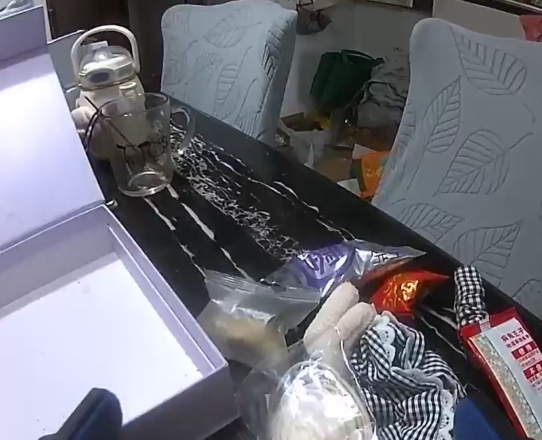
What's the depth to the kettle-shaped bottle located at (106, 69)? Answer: 47.5 cm.
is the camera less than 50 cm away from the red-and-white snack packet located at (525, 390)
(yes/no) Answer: Yes.
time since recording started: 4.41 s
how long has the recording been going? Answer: 4.41 s
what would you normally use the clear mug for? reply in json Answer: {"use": "drinking"}
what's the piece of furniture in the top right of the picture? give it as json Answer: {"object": "chair with a light grey leaf-patterned cover"}
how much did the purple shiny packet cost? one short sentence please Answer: i can't tell its price from the photo.
